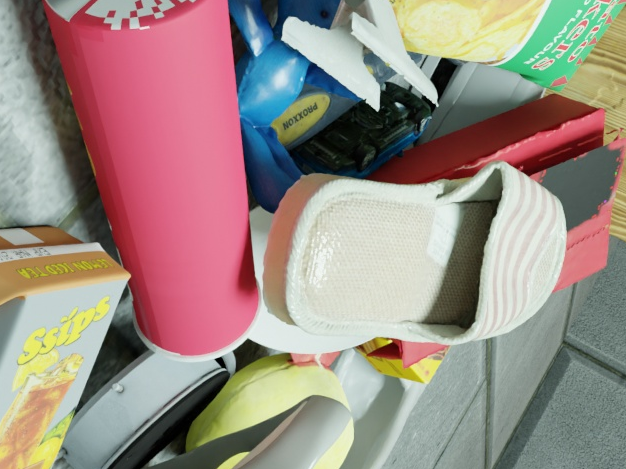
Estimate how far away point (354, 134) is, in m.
0.594
